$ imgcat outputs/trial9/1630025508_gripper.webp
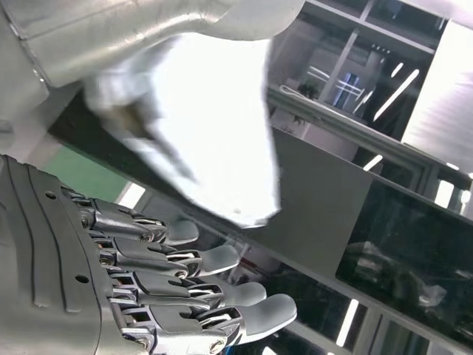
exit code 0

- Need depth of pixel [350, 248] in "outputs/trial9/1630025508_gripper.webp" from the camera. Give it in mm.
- About 362 millimeters from the camera.
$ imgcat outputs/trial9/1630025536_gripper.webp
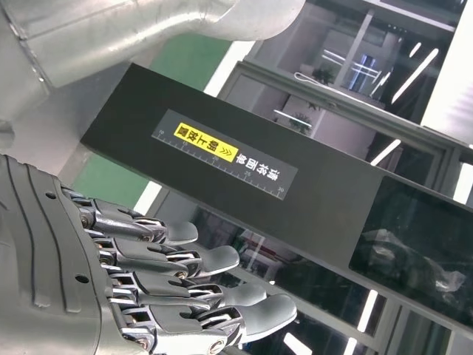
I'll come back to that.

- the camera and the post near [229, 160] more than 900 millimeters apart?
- no
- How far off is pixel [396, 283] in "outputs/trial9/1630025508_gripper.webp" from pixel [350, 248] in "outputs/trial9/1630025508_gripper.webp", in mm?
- Somewhere around 60 millimeters.
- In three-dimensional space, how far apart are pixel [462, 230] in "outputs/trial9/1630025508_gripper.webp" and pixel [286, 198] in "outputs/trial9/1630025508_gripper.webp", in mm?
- About 205 millimeters, straight-line.
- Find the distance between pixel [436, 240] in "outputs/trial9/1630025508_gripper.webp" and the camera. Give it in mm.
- It's roughly 369 millimeters from the lens.
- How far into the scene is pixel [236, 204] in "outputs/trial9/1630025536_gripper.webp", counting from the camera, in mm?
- Estimated at 410 millimeters.
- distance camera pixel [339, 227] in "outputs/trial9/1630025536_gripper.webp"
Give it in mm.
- Maybe 395 millimeters.
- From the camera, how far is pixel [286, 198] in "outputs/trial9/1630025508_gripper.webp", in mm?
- Estimated at 380 millimeters.
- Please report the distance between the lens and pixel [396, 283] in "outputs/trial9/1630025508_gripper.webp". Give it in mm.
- Approximately 352 millimeters.
